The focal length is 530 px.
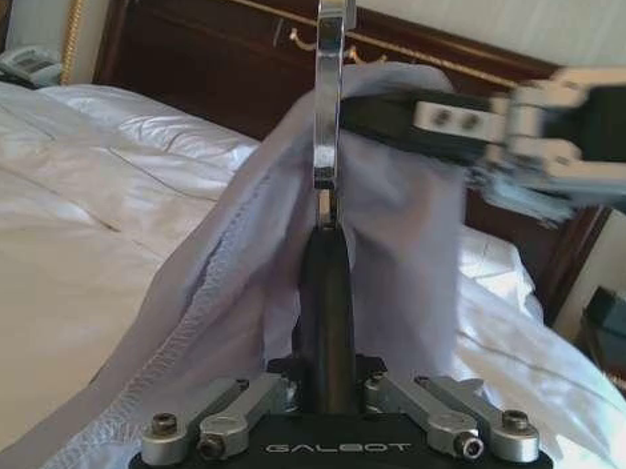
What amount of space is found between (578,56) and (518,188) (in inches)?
62.75

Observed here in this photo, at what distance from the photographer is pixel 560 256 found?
5.240 ft

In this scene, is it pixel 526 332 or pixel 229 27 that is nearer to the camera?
pixel 526 332

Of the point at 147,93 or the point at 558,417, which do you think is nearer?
the point at 558,417

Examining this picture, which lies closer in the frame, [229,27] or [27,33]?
[229,27]

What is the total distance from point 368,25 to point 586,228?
0.914m

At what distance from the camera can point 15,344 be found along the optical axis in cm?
49.3

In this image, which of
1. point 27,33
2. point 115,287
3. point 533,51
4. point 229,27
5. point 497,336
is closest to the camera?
point 115,287

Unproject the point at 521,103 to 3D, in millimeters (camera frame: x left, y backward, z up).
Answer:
(-68, -175, 43)

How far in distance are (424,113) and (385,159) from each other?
0.026 meters

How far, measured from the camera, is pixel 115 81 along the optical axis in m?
2.097

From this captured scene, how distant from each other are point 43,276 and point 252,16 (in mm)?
1479

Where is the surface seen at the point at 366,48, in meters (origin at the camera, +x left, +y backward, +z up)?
(-0.174, -1.718, 0.602)

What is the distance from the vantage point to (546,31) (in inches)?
61.77

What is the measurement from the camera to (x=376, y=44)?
5.588 ft

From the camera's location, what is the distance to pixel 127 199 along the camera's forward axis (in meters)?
0.884

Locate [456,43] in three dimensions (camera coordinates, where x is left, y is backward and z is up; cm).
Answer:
(-43.2, -161.1, 57.8)

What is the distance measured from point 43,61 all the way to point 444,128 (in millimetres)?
2253

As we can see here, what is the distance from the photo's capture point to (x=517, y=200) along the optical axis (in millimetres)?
210

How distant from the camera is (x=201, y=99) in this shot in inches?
77.56

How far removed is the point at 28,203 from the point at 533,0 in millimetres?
1481

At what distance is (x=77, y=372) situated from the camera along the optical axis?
1.603ft

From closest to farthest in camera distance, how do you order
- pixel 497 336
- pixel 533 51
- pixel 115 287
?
pixel 115 287, pixel 497 336, pixel 533 51
